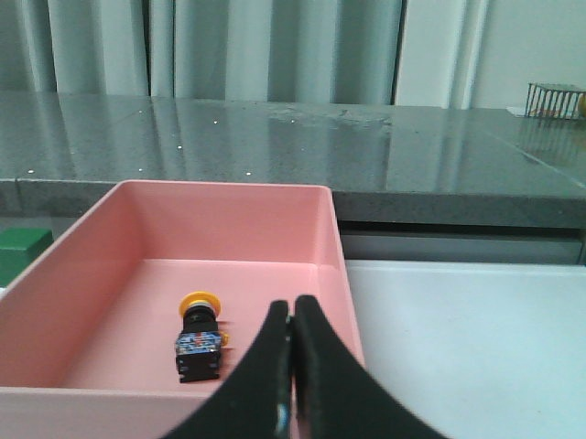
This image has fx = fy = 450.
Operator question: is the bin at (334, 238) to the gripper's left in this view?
No.
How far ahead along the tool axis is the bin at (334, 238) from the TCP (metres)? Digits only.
0.277
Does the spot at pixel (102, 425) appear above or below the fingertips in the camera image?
Below.
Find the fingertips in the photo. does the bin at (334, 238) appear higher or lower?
Higher.
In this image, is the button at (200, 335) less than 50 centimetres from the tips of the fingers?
Yes.
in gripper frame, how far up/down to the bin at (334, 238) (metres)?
down 0.098
